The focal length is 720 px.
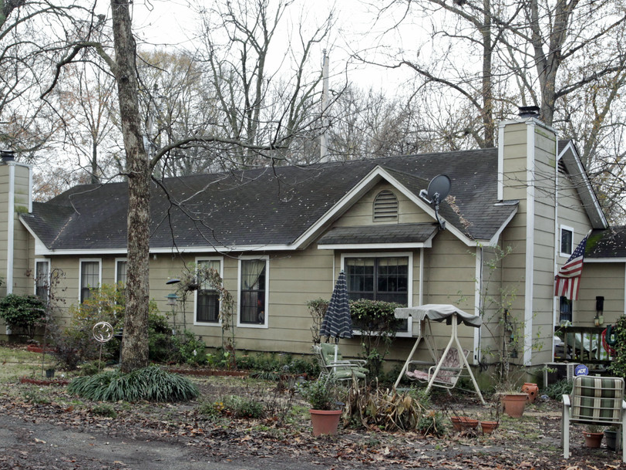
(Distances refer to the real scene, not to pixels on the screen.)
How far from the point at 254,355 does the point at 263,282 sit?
167 centimetres

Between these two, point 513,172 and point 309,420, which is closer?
point 309,420

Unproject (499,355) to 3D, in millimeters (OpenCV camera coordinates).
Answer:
(3627, 2343, 13973)

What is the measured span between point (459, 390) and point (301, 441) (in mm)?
5734

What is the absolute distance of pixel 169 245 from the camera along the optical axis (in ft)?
58.2

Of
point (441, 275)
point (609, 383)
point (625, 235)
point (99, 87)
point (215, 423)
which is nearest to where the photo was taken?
point (609, 383)

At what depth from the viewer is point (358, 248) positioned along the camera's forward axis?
14.5 m

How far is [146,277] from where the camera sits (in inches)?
456

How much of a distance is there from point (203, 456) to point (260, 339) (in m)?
8.90

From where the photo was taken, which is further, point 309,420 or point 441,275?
point 441,275

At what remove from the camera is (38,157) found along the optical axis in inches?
1459

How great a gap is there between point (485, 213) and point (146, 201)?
6.56 meters

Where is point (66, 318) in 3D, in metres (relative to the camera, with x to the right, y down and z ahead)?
(-6.61, 2.24, 19.37)

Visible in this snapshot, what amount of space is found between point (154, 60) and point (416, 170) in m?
19.3

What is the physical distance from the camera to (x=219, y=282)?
16.3m

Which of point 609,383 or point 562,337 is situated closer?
point 609,383

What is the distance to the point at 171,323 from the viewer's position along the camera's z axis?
17.8m

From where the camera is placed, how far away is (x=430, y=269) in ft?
46.4

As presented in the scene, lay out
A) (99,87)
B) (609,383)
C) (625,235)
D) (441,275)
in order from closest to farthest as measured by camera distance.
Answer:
(609,383) < (441,275) < (625,235) < (99,87)

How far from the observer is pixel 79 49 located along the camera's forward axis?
39.3ft

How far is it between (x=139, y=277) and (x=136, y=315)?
23.7 inches

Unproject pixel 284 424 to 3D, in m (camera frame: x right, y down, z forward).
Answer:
(-0.37, 2.47, 9.37)

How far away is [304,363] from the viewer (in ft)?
50.3
